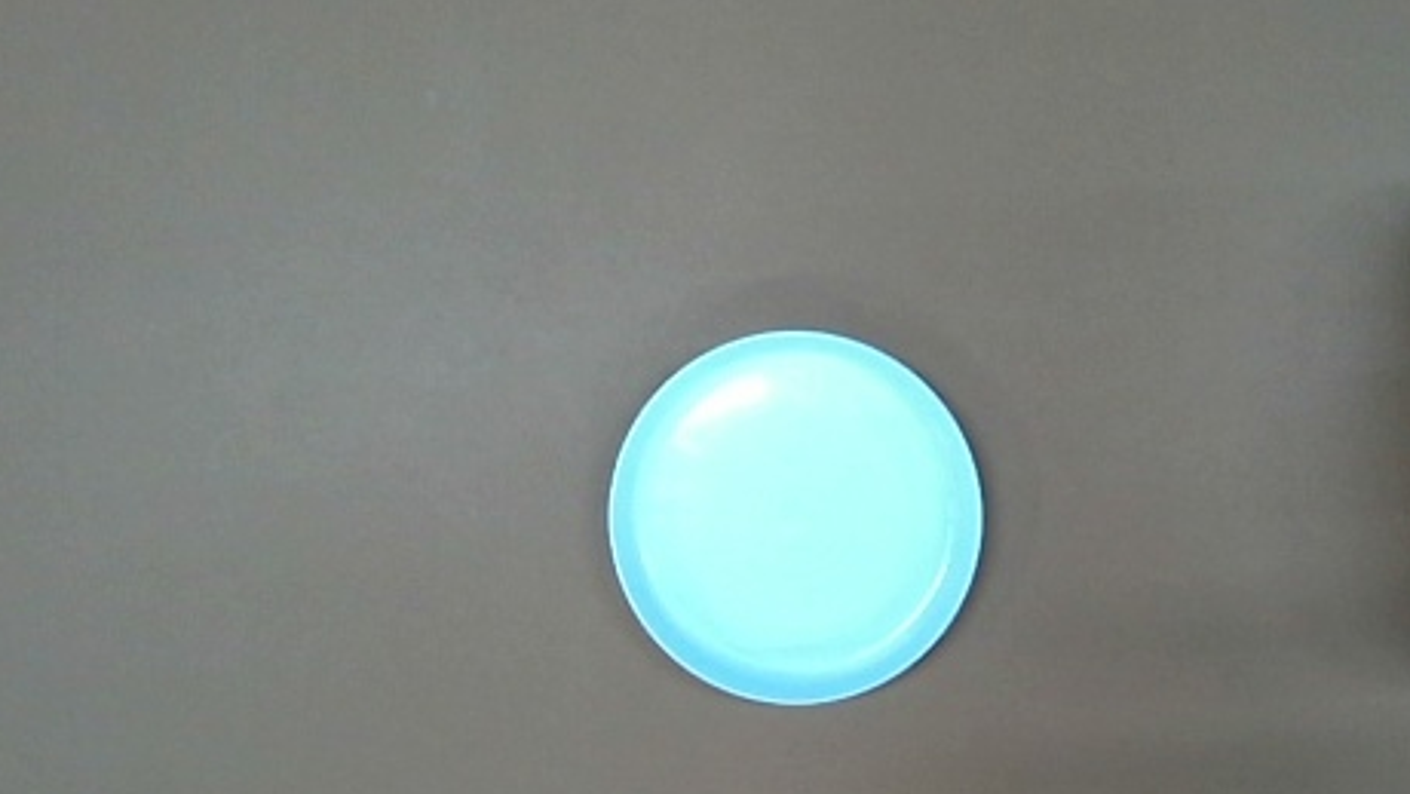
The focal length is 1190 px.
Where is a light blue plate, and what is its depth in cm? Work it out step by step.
Pixel: (795, 501)
Edge pixels: (611, 518), (982, 518)
Size in the image = 982 − 611 = 371 px
Real size ≈ 18.6 cm
Distance from the camera = focal length × real size / size in the image = 1190 × 18.6 / 371 = 59.7 cm
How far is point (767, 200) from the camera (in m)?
0.594
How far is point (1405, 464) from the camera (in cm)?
60.5
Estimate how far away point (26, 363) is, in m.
0.604
